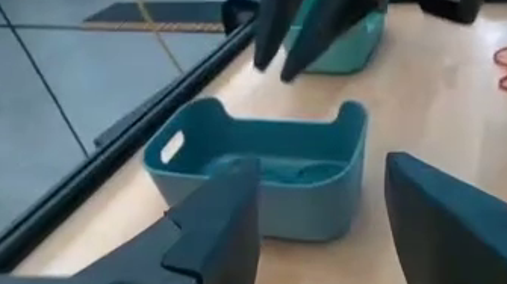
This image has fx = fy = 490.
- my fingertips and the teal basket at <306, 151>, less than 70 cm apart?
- yep
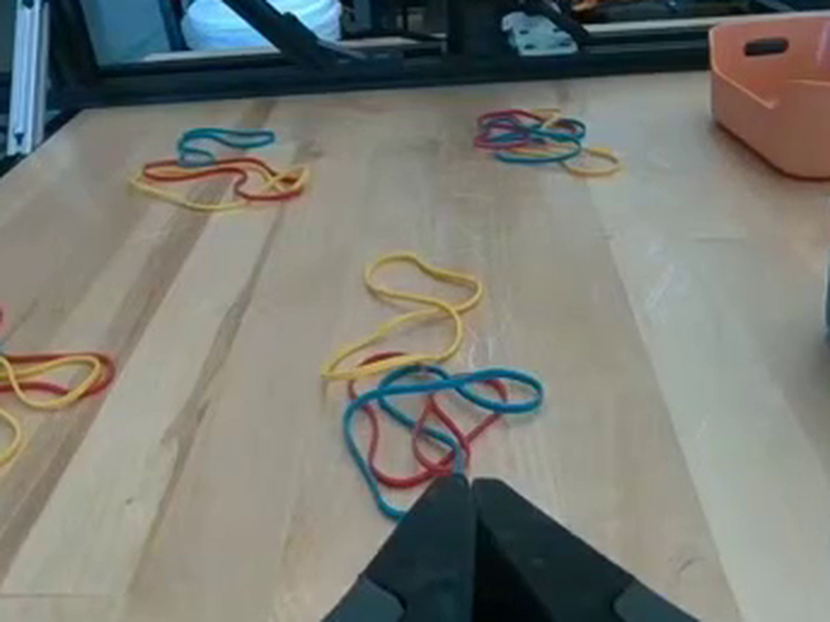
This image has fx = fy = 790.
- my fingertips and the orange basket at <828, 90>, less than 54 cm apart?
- yep
